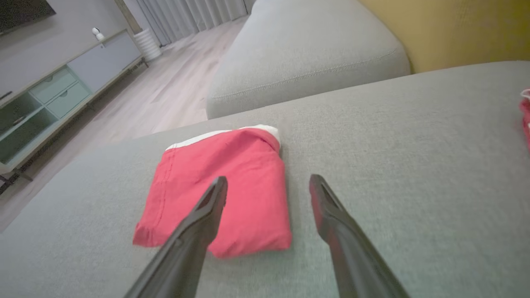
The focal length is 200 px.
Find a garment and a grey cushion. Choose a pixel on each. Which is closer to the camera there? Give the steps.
Garment: at (236, 154), depth ≈ 23.4 cm
Grey cushion: at (315, 46), depth ≈ 54.4 cm
Depths: 23.4 < 54.4
Answer: garment
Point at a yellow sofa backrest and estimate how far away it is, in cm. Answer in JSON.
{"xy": [453, 32], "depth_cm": 36.7}
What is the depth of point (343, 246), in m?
0.068
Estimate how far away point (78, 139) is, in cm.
173.6
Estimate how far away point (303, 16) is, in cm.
72.7
